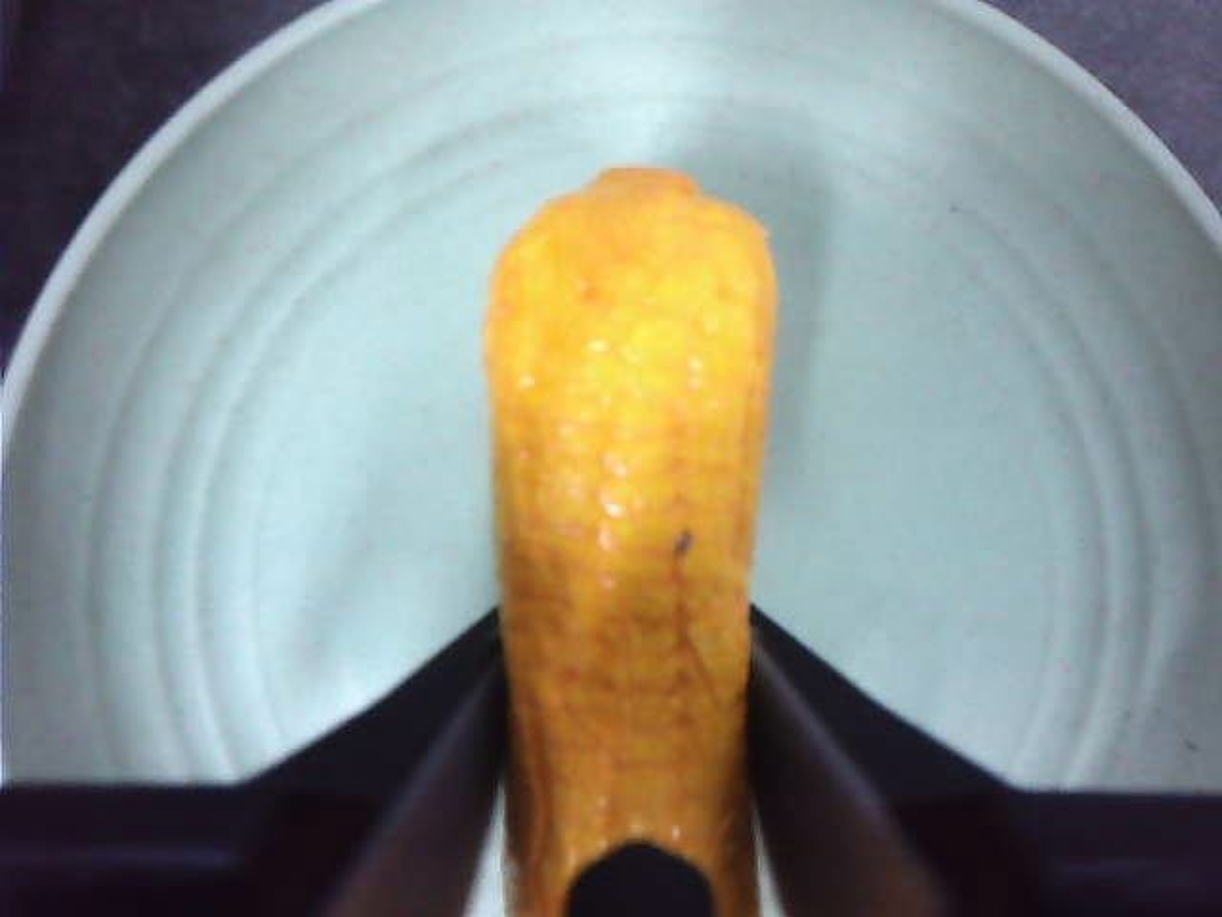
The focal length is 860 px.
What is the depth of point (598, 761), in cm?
9.6
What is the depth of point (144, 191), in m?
0.12
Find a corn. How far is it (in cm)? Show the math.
Location: (634, 295)
Endpoints: (499, 542), (751, 542)
Size in the image = 751 - 499 = 252 px
Real size ≈ 3.0 cm
Distance from the camera = focal length × real size / size in the image = 860 × 3.0 / 252 = 10.2 cm
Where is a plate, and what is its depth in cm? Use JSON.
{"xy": [249, 514], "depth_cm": 14.4}
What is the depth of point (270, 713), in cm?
14.5
